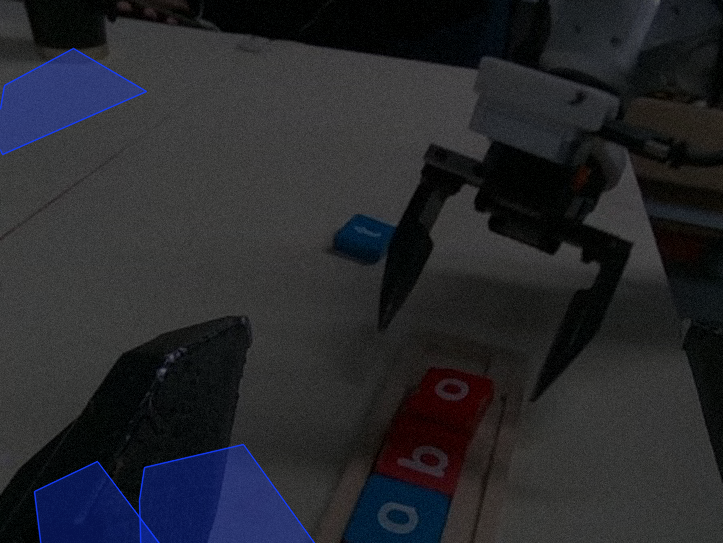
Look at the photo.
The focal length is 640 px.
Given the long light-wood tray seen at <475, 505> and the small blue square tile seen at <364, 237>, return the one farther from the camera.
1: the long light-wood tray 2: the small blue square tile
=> 2: the small blue square tile
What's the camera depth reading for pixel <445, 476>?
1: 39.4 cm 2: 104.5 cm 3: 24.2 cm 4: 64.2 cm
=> 3: 24.2 cm
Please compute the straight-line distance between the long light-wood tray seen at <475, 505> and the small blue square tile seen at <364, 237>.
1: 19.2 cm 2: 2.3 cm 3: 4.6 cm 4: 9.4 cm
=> 1: 19.2 cm
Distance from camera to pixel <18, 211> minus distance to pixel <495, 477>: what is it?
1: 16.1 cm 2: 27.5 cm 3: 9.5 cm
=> 1: 16.1 cm
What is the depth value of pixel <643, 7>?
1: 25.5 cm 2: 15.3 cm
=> 1: 25.5 cm
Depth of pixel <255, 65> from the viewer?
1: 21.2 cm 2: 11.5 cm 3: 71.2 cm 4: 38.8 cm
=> 3: 71.2 cm
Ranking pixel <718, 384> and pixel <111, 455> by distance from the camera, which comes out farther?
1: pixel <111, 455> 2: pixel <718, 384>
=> 2: pixel <718, 384>
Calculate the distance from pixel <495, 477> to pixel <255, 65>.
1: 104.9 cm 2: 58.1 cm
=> 2: 58.1 cm
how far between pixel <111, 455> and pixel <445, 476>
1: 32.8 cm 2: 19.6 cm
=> 2: 19.6 cm
